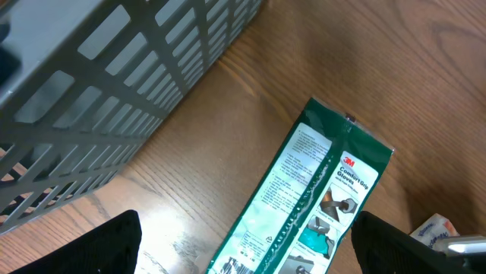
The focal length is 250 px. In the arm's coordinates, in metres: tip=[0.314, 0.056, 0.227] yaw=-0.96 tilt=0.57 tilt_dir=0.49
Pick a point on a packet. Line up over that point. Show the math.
Packet: pixel (323, 174)
Where the gripper would land: (229, 182)
Gap right in the picture ≈ 0.123 m
Gap up in the picture ≈ 0.012 m
Picture right, in the arm's axes = (cos(yaw), sin(yaw)) = (cos(-0.96), sin(-0.96)) = (0.574, -0.819)
Picture up, in the arm's axes = (-sin(yaw), cos(yaw)) = (0.819, 0.574)
Move = gap right × picture right + gap up × picture up = 0.123 × (0.574, -0.819) + 0.012 × (0.819, 0.574) = (0.080, -0.094) m
New position = tip + move = (0.314, 0.056) + (0.080, -0.094) = (0.394, -0.038) m
Distance to move = √(0.080² + (-0.094)²) = 0.123 m
Lined up to begin with (within 0.02 m)? 0.123 ≥ 0.02, so no
